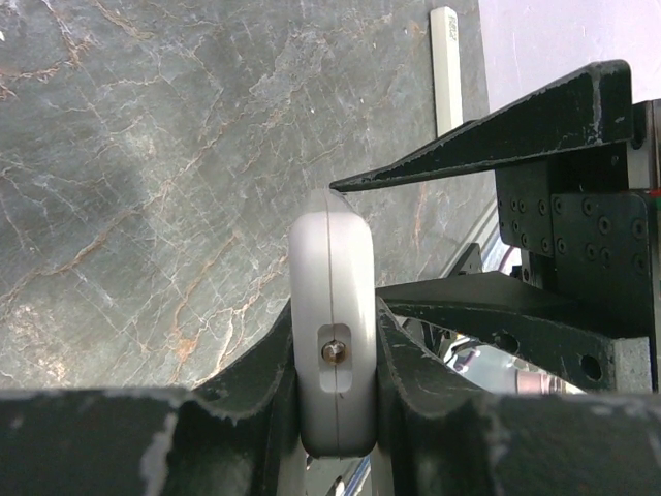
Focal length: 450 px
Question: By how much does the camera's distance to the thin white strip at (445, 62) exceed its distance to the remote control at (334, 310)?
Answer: approx. 39.8 cm

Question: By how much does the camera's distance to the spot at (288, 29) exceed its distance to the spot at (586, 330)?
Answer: approx. 16.4 cm

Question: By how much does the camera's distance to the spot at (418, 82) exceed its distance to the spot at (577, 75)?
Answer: approx. 34.8 cm

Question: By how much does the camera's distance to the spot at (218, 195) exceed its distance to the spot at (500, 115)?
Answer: approx. 10.4 cm

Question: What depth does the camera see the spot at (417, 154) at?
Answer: approx. 17.3 cm

